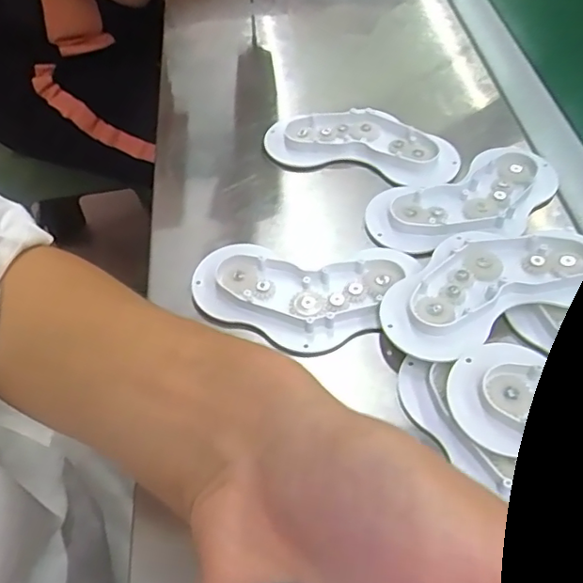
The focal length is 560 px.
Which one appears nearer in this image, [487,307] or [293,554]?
[293,554]

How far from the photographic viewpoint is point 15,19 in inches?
26.91

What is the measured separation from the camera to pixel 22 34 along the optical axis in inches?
27.52

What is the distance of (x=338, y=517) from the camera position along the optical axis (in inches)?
5.13

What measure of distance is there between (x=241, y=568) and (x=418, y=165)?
0.345 m

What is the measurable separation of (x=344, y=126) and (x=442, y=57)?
0.251 meters

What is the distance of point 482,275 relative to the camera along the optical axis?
0.349m

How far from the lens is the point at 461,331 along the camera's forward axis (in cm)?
31.9

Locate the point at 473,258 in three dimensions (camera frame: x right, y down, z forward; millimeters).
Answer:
(116, -21, 358)

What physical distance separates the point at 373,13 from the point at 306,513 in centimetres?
60.8

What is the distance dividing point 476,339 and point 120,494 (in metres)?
0.275

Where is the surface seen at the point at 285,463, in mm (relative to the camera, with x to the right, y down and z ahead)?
(-2, 43, 143)

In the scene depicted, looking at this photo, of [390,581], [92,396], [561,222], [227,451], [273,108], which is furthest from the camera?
[273,108]

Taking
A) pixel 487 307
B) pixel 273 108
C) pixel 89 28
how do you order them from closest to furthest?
pixel 487 307, pixel 273 108, pixel 89 28

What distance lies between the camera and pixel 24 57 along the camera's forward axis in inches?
28.46

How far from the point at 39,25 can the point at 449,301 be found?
629mm

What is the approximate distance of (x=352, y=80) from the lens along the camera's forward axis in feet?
2.410

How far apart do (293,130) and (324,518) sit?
363mm

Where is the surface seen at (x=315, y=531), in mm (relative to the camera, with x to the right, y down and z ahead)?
(6, 58, 135)

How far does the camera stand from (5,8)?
2.217 feet

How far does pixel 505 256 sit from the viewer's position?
14.06 inches

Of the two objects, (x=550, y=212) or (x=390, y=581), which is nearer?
(x=390, y=581)

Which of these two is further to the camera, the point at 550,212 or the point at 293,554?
the point at 550,212
